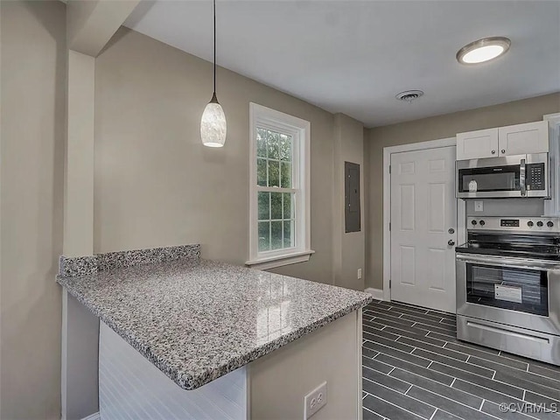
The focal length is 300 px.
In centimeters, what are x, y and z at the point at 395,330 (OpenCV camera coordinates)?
(120, 125, 316)

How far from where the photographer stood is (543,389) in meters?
2.12

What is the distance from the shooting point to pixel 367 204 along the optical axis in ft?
14.3

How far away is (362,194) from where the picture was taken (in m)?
4.10

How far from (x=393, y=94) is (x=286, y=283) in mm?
2405

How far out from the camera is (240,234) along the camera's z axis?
2598 millimetres

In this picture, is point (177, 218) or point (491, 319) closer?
point (177, 218)

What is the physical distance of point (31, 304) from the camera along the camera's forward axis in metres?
1.63

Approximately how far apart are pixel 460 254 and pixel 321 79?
6.90ft

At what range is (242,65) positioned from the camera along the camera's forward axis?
2.44m

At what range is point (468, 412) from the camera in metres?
1.90

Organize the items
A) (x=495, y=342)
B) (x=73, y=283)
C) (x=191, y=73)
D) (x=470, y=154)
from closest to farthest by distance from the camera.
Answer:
(x=73, y=283)
(x=191, y=73)
(x=495, y=342)
(x=470, y=154)

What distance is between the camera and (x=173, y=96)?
7.09 feet

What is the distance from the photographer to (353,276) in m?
3.88

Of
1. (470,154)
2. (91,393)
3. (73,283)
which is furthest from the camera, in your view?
(470,154)

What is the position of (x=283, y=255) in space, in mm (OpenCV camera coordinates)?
(38, 448, 2961)

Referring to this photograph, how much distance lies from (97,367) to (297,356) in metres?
1.48

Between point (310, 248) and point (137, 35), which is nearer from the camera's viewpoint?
point (137, 35)

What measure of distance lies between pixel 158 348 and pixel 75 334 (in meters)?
1.26

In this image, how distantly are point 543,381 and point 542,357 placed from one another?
332 millimetres

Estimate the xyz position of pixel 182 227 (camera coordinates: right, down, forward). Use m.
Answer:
(-0.71, 0.12, 2.20)

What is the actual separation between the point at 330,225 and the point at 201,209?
5.85 ft

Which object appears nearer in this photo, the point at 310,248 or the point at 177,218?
the point at 177,218
